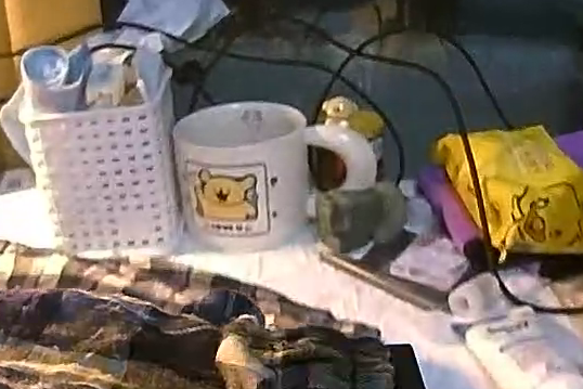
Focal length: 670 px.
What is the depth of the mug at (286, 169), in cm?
47.1
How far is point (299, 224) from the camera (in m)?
0.48
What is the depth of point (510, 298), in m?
0.39
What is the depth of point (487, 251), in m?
0.41
